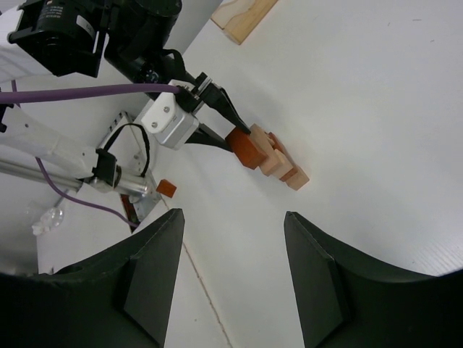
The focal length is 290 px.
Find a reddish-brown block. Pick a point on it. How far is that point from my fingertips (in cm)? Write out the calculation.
Where the fingertips would meet: pixel (231, 219), depth ≈ 14.9 cm
Reddish-brown block: pixel (166, 188), depth ≈ 67.6 cm
Forward = object depth − fingertip depth = 67.6 − 14.9 = 52.7 cm
Right of the fingertips ≈ -16.4 cm
Down from the fingertips ≈ 0.4 cm
Total distance = √(forward² + right² + down²) = √(52.7² + (-16.4)² + 0.4²) = 55.2 cm
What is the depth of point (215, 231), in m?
0.567
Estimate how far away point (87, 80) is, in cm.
86.5
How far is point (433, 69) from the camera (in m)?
0.408
